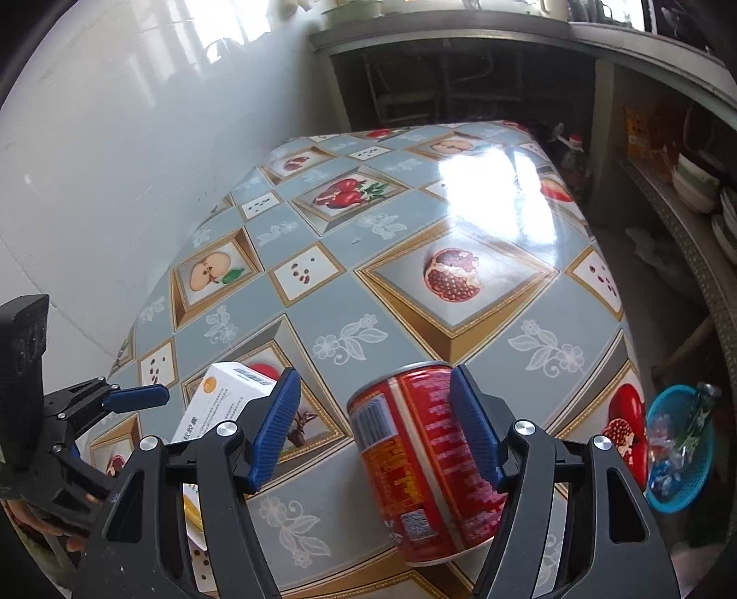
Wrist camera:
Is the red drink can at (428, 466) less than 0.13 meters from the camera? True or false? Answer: true
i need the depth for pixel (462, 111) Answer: Estimated at 1.066 meters.
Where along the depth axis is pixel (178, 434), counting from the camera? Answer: About 0.157 meters from the camera.
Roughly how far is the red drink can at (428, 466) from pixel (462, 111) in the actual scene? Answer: 1.418 meters
